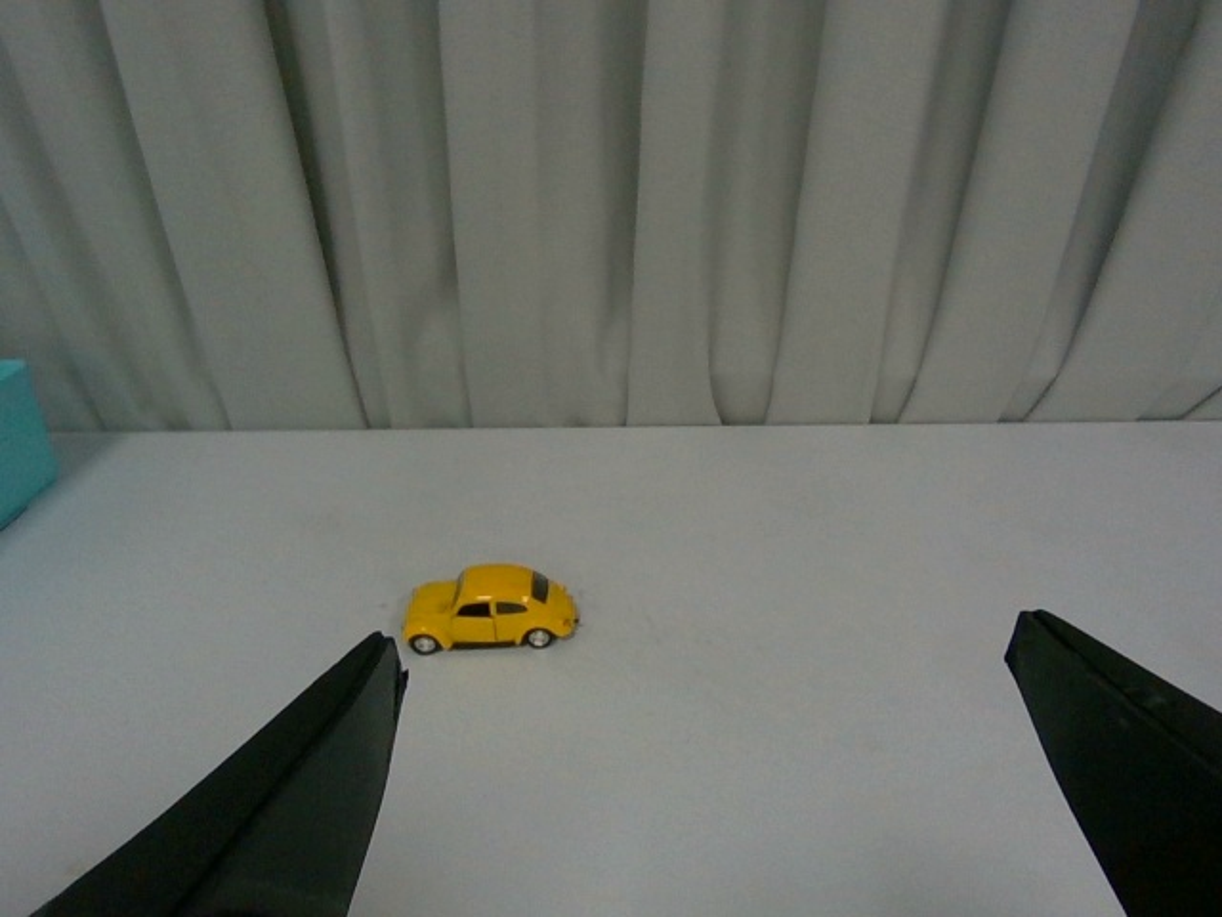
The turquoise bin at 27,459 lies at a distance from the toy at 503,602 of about 42.7 cm.
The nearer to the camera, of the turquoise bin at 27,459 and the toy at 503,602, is the toy.
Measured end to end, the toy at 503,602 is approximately 9.6 cm.
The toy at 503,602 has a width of 4.7 cm.
